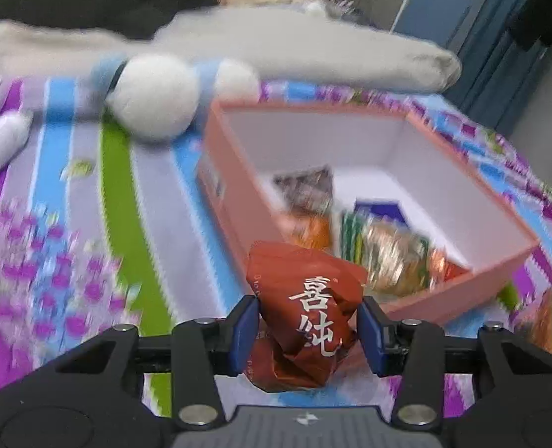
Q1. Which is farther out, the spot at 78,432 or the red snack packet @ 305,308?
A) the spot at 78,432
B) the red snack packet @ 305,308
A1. B) the red snack packet @ 305,308

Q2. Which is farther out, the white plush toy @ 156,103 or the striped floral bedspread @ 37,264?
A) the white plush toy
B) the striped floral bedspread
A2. A) the white plush toy

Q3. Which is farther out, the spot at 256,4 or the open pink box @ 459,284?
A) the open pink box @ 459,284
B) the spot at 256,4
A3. B) the spot at 256,4

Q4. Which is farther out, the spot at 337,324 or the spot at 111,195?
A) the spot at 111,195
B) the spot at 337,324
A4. A) the spot at 111,195

